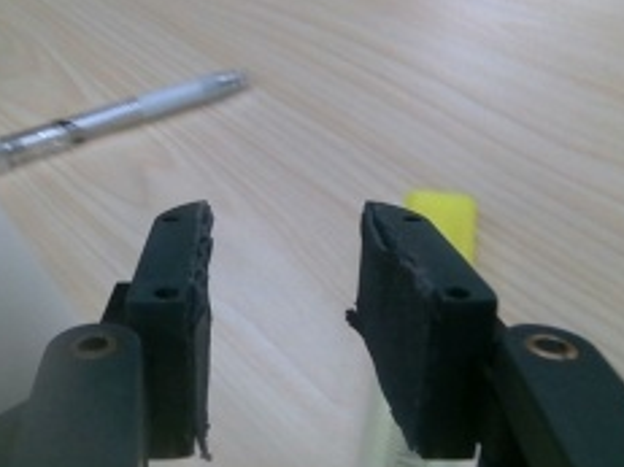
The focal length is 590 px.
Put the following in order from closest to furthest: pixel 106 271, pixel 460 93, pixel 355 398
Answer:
pixel 355 398
pixel 106 271
pixel 460 93

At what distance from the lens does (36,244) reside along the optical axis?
23.0 centimetres

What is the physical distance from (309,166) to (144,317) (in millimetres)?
178

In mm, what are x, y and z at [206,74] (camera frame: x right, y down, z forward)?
(-53, -80, 289)

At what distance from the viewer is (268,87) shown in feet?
0.91

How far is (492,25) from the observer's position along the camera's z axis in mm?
290

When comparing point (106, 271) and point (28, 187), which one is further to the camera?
point (28, 187)

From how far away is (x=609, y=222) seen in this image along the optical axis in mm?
217

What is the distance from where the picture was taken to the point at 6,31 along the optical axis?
0.34 metres

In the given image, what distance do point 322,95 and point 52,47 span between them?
16.7cm

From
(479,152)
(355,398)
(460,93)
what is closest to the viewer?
(355,398)

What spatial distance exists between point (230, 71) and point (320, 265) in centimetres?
11.4

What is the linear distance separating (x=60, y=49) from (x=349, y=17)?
162 mm

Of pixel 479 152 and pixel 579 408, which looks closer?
pixel 579 408

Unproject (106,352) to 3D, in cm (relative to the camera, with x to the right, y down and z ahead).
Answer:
(-2.3, 1.4, 6.5)

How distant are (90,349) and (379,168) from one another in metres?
0.19

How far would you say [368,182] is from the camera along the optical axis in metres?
0.24

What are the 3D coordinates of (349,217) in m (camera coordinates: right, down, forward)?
(0.014, -0.006, 0.226)

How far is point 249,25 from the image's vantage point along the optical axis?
1.021ft

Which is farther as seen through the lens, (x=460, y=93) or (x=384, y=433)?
(x=460, y=93)

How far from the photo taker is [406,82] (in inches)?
10.65

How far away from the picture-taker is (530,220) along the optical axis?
0.22m

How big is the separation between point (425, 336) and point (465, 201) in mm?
137
